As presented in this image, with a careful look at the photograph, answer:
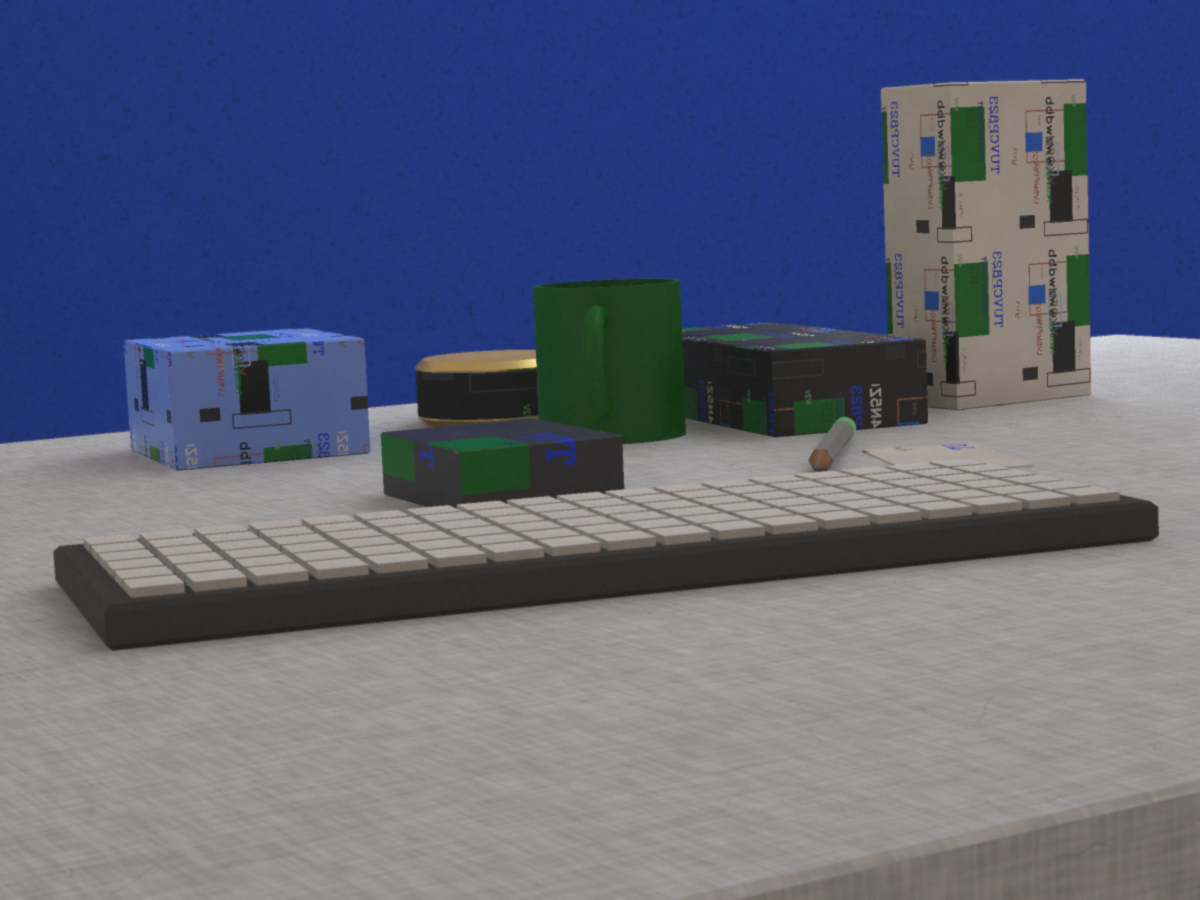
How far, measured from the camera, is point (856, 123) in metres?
4.844

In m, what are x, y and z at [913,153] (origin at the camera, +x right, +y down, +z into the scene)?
(0.166, -0.157, 1.262)

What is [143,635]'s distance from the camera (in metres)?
0.707

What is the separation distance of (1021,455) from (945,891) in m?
0.602

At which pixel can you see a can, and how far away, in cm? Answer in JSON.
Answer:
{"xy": [477, 387], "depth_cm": 125.9}

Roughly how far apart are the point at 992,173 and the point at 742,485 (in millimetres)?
431

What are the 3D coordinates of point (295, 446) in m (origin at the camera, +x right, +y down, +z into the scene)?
(-0.148, -0.002, 1.157)

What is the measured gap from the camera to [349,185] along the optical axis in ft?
15.455

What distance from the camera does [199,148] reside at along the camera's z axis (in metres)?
4.661

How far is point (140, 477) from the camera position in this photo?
1117mm

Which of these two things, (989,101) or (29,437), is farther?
(29,437)

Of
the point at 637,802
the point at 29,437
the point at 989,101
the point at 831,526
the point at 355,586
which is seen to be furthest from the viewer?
the point at 29,437

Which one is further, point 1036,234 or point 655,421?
point 1036,234

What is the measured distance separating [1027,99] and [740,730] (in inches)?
29.67

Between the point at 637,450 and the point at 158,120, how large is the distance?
12.035 feet

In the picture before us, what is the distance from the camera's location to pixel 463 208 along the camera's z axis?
4.748m

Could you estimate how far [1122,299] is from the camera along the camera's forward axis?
4.967m

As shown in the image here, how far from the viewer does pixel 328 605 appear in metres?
0.725
